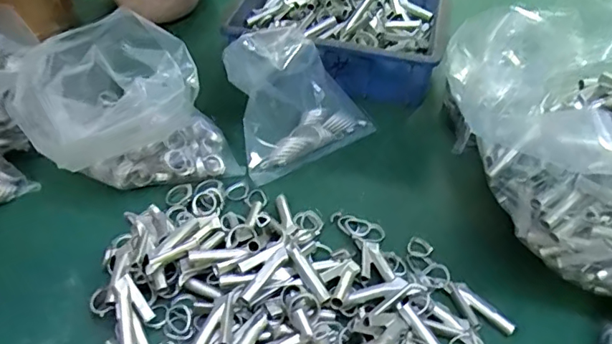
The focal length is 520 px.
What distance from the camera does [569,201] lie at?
35.9cm

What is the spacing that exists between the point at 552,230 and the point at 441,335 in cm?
11.0

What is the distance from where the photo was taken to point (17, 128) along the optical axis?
494 mm

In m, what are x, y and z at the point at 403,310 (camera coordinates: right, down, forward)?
(0.072, 0.102, 0.383)

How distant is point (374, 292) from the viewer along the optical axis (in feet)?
1.288

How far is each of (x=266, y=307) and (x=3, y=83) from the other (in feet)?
1.057

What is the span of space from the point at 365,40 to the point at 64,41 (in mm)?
293

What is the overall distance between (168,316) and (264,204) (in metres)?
0.131

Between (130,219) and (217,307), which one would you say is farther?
(130,219)

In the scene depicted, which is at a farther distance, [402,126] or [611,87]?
[402,126]

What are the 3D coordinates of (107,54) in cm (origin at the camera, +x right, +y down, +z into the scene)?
(-19.4, -11.4, 50.5)

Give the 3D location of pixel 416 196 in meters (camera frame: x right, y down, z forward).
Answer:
(0.108, 0.024, 0.506)

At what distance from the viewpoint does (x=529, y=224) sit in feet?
1.231

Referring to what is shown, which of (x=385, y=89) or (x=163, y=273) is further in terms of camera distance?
(x=385, y=89)

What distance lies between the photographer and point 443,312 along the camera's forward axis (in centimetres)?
39.4

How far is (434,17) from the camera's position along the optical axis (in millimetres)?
587

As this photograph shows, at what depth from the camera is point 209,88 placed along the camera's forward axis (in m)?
0.605

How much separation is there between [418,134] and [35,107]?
0.369m

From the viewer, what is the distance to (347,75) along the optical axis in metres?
0.564

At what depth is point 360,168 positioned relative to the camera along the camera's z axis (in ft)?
1.700

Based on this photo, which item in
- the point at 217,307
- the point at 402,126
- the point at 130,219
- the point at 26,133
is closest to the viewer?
the point at 217,307

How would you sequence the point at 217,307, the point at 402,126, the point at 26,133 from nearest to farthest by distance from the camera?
the point at 217,307 → the point at 26,133 → the point at 402,126

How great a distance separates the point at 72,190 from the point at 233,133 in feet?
0.539
